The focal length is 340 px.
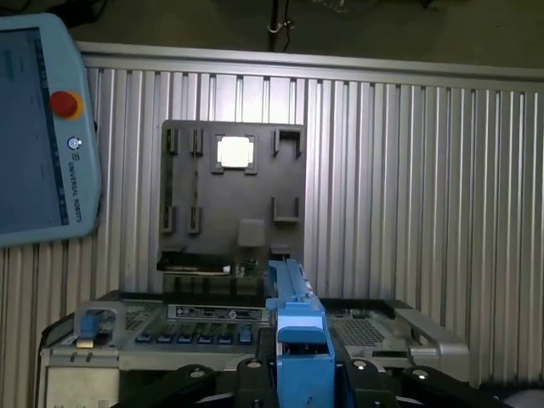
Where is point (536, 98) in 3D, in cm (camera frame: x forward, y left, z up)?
(52.3, -42.0, 17.4)

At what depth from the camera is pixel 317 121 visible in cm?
49.6

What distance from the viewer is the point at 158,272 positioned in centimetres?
47.7

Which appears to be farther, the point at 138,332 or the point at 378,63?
the point at 378,63

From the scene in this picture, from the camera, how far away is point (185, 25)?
1312mm

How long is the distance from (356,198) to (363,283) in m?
0.127

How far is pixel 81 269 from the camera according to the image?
1.548 ft

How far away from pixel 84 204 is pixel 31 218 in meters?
0.075

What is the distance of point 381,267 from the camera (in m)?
0.499

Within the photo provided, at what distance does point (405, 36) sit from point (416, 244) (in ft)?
3.905

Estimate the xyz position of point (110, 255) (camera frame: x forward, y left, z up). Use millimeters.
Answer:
(473, 229, -68)

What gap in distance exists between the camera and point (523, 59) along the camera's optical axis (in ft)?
4.528

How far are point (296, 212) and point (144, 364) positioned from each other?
0.255 meters

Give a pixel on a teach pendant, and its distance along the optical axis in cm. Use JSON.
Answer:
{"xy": [42, 127], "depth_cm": 43.7}

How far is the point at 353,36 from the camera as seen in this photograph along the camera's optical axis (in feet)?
4.369

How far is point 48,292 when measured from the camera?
47.1cm

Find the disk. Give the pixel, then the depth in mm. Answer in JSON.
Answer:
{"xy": [299, 327], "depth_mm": 110}

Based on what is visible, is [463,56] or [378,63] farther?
[463,56]

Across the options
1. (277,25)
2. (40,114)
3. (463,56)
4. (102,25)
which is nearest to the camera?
(40,114)
